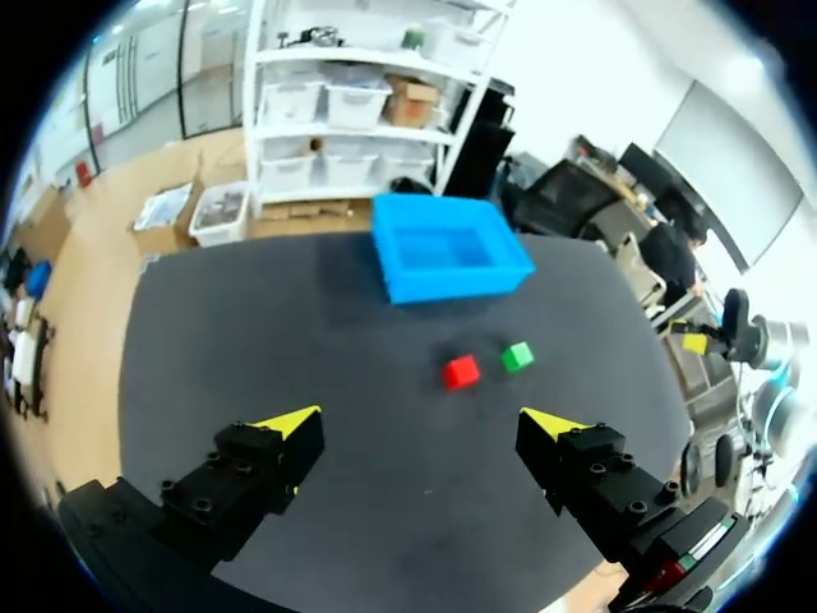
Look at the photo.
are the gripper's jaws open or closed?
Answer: open
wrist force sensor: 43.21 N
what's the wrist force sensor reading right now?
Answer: 43.21 N
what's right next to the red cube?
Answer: a green cube is next to it on the dark table.
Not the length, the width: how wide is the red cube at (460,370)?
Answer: roughly 4.7 cm
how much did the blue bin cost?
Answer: i can't tell what it cost from a photo.
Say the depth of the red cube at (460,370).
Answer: roughly 31.4 cm
